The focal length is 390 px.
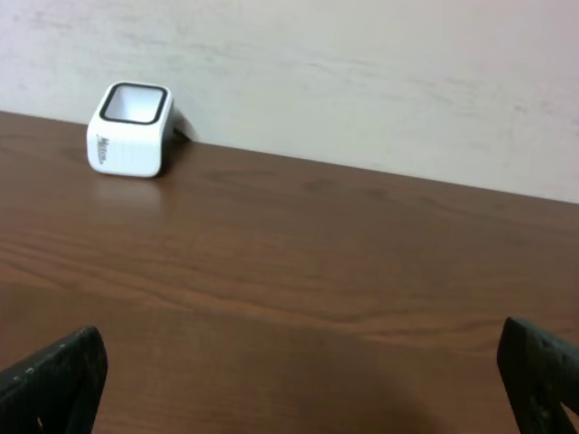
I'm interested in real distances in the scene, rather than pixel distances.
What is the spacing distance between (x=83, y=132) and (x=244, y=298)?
415 millimetres

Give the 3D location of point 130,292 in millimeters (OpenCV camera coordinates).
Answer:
(-132, 63, 327)

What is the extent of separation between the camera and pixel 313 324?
324mm

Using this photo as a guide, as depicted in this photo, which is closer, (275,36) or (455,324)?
(455,324)

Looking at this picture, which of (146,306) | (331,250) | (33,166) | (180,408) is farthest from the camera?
(33,166)

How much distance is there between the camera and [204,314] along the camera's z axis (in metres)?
0.318

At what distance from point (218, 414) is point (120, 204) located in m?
0.275

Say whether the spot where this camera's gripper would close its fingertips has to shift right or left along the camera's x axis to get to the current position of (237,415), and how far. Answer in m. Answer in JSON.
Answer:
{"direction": "left", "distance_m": 0.034}

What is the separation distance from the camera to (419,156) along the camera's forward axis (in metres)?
0.596

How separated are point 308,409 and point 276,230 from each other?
21.0 centimetres

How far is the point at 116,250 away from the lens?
0.370m

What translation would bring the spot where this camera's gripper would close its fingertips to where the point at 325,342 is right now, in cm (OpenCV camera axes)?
(2.7, 6.5, 21.4)

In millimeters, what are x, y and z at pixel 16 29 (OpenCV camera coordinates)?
(-387, -266, 553)

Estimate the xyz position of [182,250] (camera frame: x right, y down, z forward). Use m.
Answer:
(-0.104, 0.032, 0.385)

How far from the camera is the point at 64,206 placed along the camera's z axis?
420 mm

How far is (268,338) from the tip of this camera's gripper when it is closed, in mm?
220

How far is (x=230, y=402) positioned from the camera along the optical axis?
0.256m

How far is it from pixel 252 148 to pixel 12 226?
335mm

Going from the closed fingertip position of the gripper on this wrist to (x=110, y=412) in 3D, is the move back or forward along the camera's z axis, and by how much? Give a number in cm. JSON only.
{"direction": "forward", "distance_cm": 14.5}

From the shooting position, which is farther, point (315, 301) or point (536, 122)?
point (536, 122)

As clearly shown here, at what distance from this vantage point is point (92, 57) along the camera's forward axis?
0.564 m

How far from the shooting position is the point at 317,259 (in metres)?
0.401

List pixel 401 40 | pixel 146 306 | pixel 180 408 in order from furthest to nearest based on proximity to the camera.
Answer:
pixel 401 40, pixel 146 306, pixel 180 408

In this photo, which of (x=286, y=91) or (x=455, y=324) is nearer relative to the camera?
(x=455, y=324)

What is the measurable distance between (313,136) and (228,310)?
347 millimetres

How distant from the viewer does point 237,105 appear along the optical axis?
581 millimetres

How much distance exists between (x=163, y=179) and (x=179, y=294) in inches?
8.34
